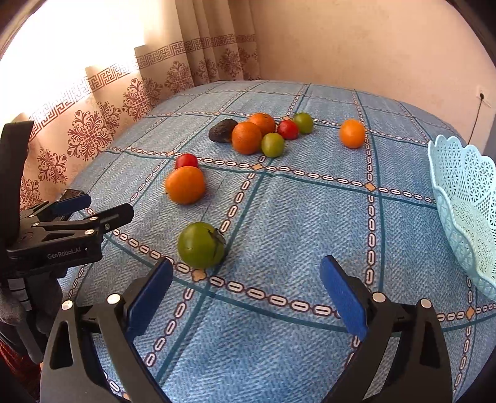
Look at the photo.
The green tomato at (200, 244): how wide (millimetres)? Digits only. 34
Is the orange at (185, 183) or is the red tomato at (288, 129) the farther one from the camera? red tomato
Could you estimate how far the green tomato at (200, 244) is from the camera (millimetres)? Digits only. 124
